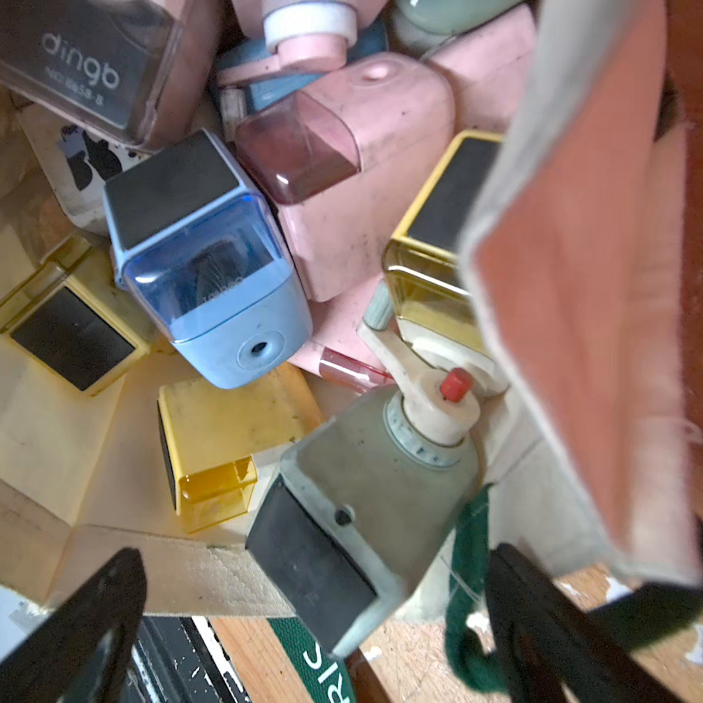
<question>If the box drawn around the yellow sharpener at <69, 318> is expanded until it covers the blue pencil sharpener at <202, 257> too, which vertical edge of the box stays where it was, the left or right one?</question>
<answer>left</answer>
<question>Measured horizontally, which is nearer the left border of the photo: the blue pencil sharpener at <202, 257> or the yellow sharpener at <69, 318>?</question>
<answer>the yellow sharpener</answer>
